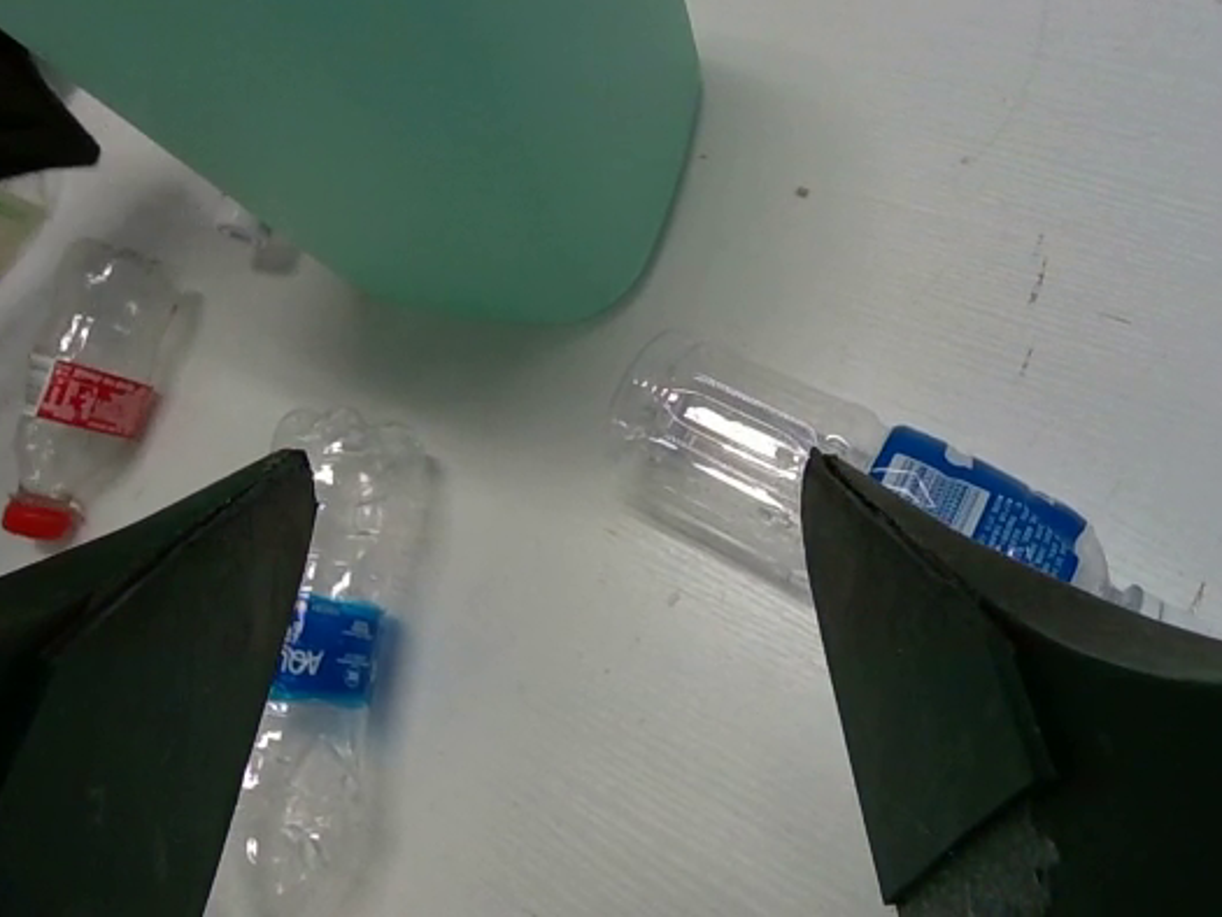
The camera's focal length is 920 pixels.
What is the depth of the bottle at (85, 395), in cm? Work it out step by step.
Real size ≈ 7.3 cm
Edges: (27, 382), (152, 410)
Apparent size = sqrt((152 - 27)^2 + (410 - 382)^2) = 128 px
Depth = focal length * real size / apparent size = 920 * 7.3 / 128 = 52.5 cm
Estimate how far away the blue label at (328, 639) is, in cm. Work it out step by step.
Real size ≈ 3.8 cm
Edges: (319, 700), (335, 601)
Apparent size = sqrt((335 - 319)^2 + (700 - 601)^2) = 100 px
Depth = focal length * real size / apparent size = 920 * 3.8 / 100 = 35.0 cm
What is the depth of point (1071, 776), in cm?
6.6
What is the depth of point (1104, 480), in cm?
34.0
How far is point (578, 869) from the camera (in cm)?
34.4
